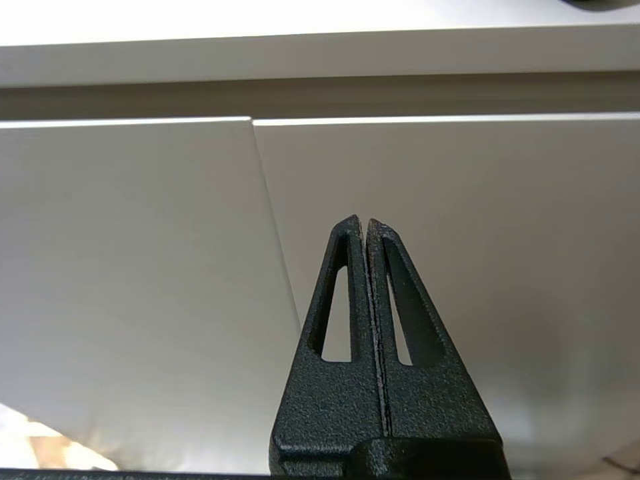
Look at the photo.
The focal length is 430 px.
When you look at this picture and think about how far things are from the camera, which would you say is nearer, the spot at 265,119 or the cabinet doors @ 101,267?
spot at 265,119
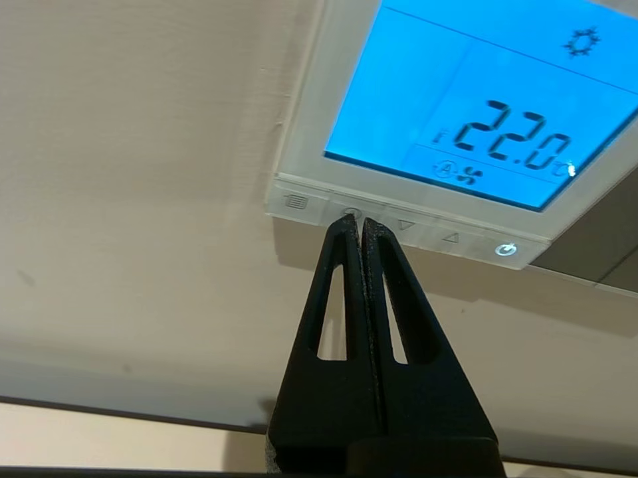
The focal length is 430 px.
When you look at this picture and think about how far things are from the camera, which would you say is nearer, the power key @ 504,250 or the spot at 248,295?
power key @ 504,250
